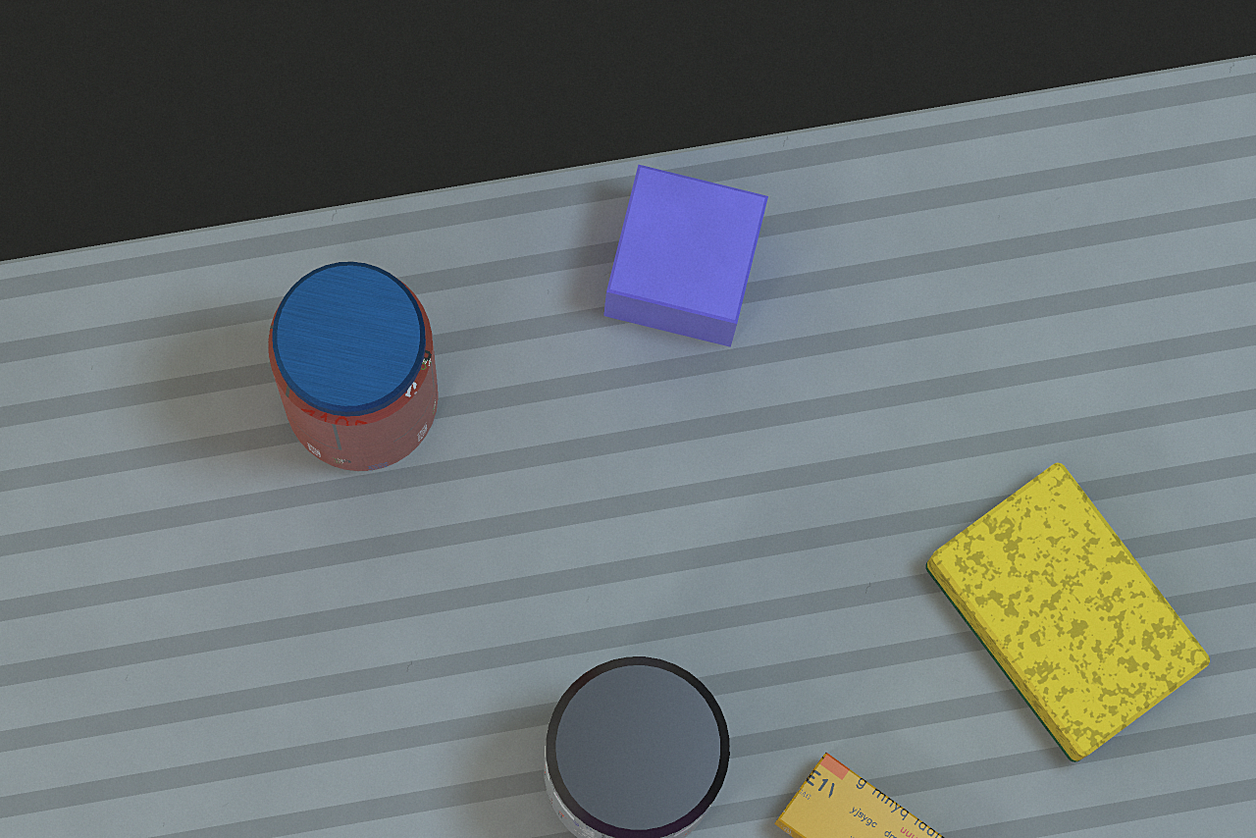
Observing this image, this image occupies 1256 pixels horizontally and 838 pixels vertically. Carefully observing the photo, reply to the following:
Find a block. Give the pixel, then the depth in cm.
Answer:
[684,255], 179.5 cm

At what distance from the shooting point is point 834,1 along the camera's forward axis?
2712mm

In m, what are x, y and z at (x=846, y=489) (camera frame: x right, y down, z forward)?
(0.094, 0.030, 1.837)

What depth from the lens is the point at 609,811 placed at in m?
1.702

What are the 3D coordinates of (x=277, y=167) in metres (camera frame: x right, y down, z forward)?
(-0.221, -0.158, 2.685)

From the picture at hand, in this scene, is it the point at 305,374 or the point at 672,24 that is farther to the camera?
the point at 672,24

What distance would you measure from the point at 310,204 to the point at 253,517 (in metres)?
0.872

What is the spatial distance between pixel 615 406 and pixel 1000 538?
0.176 meters

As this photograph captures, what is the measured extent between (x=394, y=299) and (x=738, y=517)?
0.216 meters

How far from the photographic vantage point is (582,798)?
1703 millimetres

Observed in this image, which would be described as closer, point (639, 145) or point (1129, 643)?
point (1129, 643)

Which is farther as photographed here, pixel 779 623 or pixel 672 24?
pixel 672 24

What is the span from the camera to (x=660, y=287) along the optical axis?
1.792 meters

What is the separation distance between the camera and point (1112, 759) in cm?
182.1

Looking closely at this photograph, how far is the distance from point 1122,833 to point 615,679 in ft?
0.821

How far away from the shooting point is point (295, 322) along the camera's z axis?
1694 millimetres

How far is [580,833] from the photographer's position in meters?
1.771

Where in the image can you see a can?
(635, 751)

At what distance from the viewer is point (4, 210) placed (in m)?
2.676
